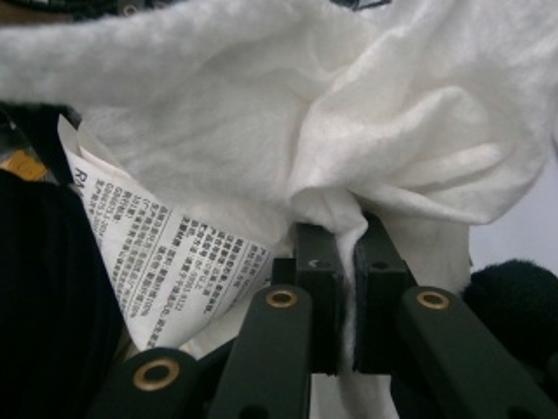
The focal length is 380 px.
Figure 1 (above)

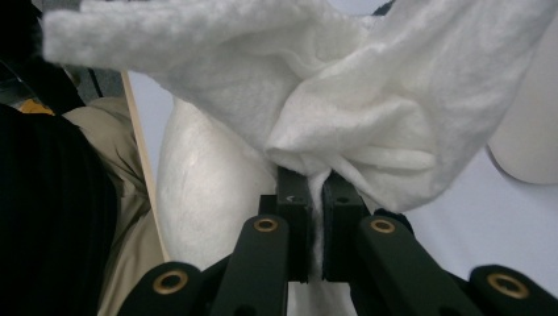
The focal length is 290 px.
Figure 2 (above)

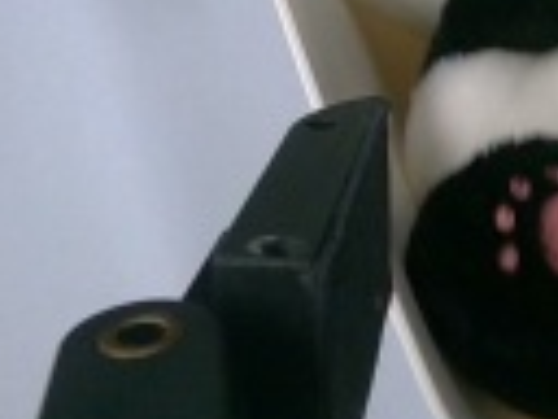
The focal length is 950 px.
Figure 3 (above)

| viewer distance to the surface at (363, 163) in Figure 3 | 9.2 centimetres |
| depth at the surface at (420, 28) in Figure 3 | 24.2 centimetres |
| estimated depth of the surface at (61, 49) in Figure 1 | 7.4 centimetres |
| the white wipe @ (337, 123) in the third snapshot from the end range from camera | 8.9 centimetres |
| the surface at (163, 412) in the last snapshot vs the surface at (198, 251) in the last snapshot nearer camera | the surface at (163, 412) in the last snapshot |
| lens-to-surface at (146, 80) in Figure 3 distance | 35.2 centimetres |
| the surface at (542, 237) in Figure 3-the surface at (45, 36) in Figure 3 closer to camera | the surface at (542, 237) in Figure 3 |
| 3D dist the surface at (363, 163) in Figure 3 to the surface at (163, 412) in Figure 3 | 3.5 centimetres |
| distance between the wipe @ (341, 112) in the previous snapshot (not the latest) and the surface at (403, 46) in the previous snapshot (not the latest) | 2.5 centimetres |
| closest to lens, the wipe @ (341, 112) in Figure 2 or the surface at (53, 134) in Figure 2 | the wipe @ (341, 112) in Figure 2 |
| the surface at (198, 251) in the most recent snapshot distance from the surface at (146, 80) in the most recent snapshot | 6.7 centimetres |
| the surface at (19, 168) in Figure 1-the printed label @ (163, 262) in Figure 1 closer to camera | the printed label @ (163, 262) in Figure 1 |
